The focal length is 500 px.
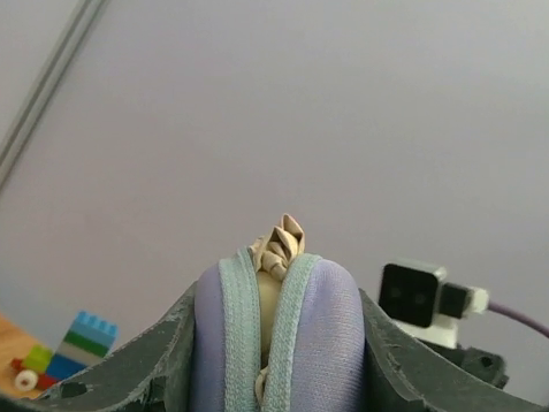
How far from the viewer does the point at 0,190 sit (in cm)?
92.2

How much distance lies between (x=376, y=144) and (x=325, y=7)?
246mm

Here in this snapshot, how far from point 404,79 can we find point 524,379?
1.689ft

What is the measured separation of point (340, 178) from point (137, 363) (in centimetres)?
75.5

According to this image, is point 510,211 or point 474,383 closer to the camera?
point 474,383

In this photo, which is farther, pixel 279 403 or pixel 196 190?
pixel 196 190

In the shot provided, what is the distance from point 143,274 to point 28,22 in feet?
1.480

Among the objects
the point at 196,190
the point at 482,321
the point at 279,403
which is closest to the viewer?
the point at 279,403

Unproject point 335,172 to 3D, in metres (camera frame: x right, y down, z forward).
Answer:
(0.101, -0.055, 0.829)

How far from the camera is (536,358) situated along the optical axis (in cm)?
75.3

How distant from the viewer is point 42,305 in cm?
89.9

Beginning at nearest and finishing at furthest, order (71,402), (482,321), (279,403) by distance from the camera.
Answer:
(71,402) → (279,403) → (482,321)

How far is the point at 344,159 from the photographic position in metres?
0.828

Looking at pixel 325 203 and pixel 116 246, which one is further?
pixel 116 246

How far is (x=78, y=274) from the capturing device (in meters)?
0.891

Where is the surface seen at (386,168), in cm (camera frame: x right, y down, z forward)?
(18.3, -6.0, 81.6)

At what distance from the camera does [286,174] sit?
84.2cm

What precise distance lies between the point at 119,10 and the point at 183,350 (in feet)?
3.037

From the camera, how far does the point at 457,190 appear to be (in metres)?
0.797

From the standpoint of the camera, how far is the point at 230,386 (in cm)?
10.2

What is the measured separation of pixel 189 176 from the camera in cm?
86.9

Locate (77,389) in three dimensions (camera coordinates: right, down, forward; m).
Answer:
(-0.030, 0.028, 0.074)

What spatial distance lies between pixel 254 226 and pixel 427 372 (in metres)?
0.764
